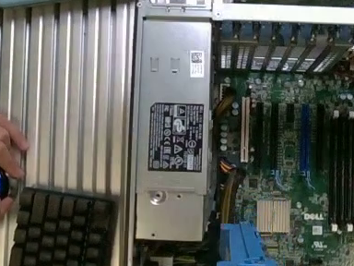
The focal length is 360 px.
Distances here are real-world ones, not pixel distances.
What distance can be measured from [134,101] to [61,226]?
0.736 feet

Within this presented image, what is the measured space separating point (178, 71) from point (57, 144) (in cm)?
25.4

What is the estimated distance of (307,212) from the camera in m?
0.460

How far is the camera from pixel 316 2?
437mm

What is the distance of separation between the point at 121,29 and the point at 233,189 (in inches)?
11.22

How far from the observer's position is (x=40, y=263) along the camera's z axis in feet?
1.575

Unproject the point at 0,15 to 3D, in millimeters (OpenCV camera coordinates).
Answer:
(-249, -166, 563)

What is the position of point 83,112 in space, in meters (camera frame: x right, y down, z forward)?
(-0.129, -0.028, 0.531)

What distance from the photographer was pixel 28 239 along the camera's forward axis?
0.486 metres

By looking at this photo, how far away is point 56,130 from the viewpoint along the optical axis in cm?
53.0

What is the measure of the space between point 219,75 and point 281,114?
9.9cm

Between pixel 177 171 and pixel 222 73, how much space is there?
0.658 feet

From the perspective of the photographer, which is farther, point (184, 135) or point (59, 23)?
point (59, 23)

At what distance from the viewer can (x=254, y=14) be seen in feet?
1.129

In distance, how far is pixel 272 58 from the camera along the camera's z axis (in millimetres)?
434

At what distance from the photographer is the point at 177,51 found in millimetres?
352

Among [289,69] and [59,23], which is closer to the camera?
[289,69]

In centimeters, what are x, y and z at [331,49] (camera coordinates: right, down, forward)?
(17.0, -9.3, 39.0)

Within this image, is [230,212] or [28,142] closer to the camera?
[230,212]

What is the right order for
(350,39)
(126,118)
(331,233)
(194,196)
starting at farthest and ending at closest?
1. (126,118)
2. (331,233)
3. (350,39)
4. (194,196)

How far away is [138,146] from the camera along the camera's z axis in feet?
1.136

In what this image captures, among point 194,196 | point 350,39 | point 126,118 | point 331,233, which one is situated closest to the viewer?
point 194,196

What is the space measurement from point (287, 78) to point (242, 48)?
0.364 feet
